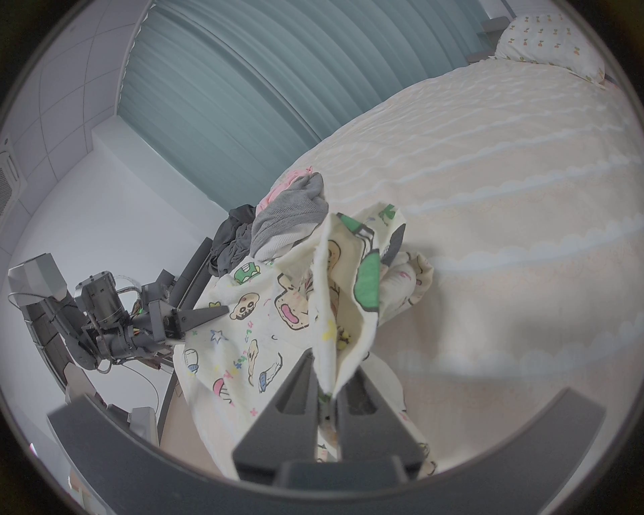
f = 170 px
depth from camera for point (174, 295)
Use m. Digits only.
1.680
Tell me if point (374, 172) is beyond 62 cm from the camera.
no
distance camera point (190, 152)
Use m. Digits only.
1.567
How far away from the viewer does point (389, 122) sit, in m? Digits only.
0.439
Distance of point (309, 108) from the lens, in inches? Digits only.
43.0
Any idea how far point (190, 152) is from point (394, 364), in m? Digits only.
2.560
